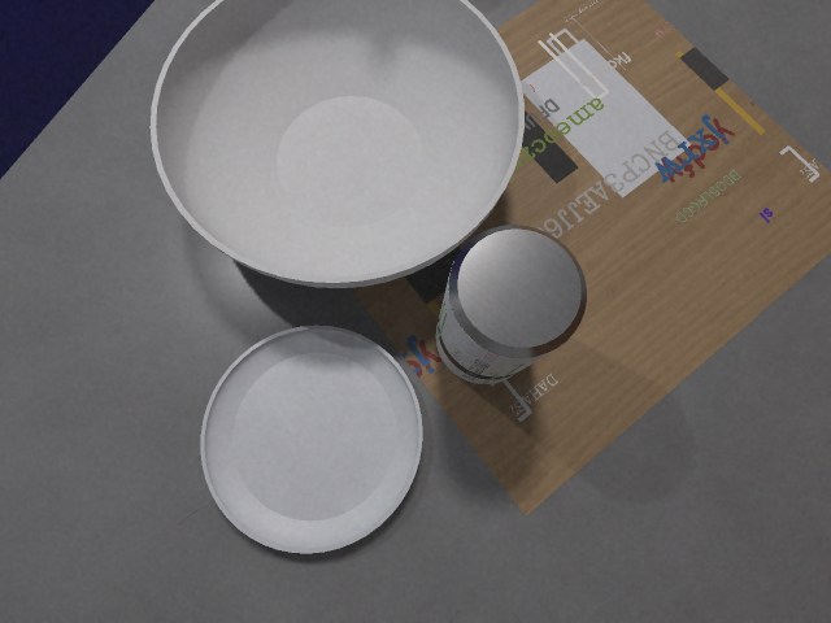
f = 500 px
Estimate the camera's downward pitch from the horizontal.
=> 76 deg
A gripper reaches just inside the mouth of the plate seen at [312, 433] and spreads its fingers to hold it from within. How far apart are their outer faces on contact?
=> 5.4in
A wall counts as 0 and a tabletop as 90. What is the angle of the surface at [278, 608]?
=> 90 deg
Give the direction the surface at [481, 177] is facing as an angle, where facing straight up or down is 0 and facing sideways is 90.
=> 43 deg
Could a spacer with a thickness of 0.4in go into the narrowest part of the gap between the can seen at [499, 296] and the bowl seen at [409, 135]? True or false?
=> true
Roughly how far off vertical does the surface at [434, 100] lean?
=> 61 deg
